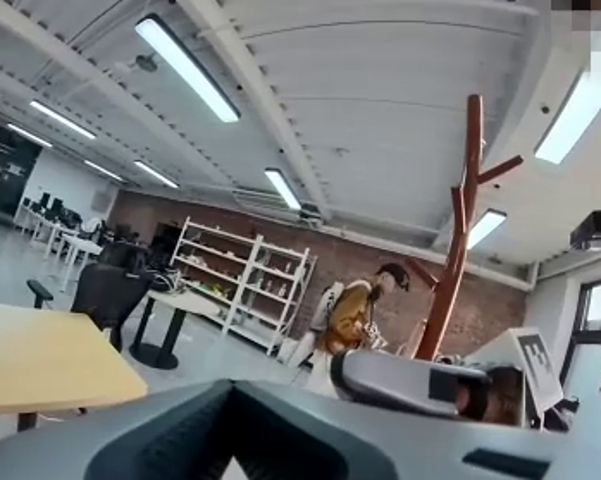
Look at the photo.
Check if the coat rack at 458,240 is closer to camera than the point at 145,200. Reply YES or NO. YES
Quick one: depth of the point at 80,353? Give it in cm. roughly 68.5 centimetres
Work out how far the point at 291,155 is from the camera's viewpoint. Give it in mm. roughly 3208 millimetres
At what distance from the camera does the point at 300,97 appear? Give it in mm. roughly 2377 millimetres
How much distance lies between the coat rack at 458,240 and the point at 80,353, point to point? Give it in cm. roughly 119.0 centimetres
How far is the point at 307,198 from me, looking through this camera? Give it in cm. roughly 473.3 centimetres
